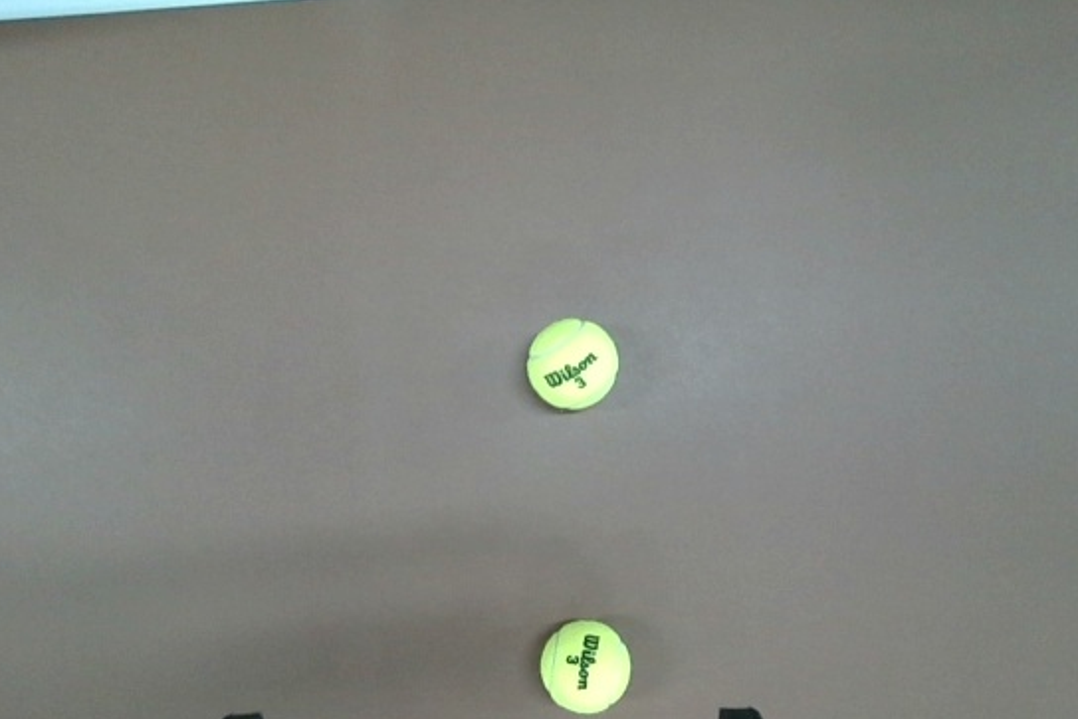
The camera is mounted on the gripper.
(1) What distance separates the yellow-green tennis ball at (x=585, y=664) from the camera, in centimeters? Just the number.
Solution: 56.0
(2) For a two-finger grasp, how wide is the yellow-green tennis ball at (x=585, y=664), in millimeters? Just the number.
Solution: 66
